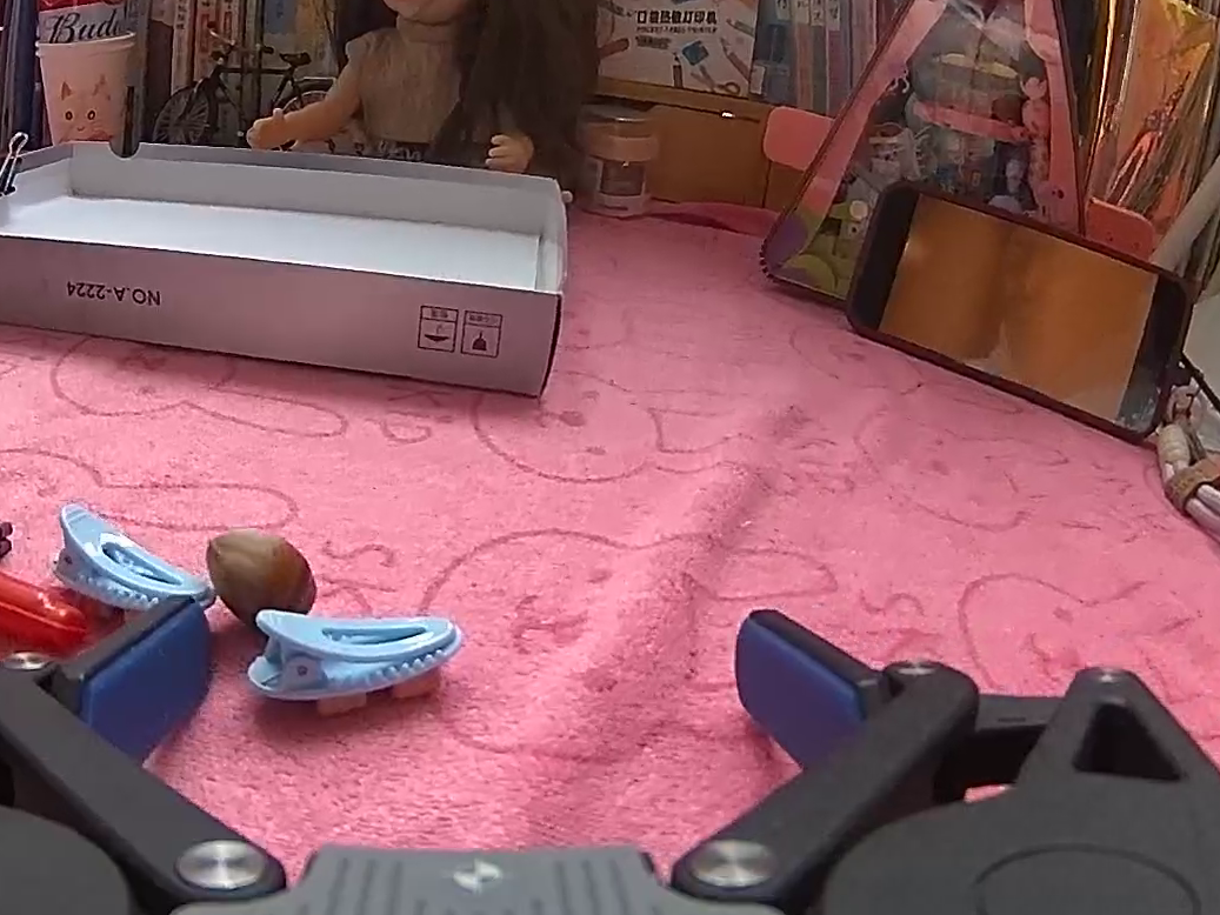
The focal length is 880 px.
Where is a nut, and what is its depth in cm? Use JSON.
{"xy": [260, 574], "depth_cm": 15.8}
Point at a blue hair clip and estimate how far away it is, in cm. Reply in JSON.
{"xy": [358, 653], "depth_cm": 14.8}
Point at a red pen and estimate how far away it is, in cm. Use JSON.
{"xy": [5, 600], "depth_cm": 15.0}
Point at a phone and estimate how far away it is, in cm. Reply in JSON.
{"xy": [1022, 312], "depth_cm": 35.0}
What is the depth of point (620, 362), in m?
0.33
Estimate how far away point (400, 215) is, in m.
0.49
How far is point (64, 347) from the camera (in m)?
0.28
